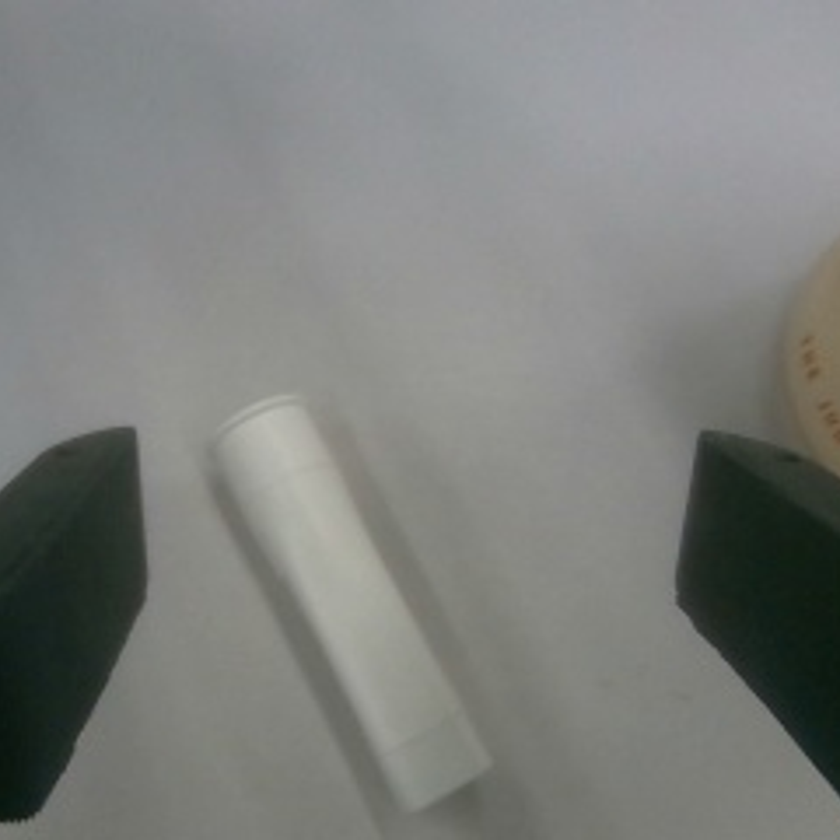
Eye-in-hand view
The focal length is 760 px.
Operator: Edge to edge, how wide is the smooth white cylindrical tube? Answer in centimetres.
Robot: 1.9 cm or so.
Operator: what length is the smooth white cylindrical tube
Answer in centimetres.
Robot: around 8.8 cm
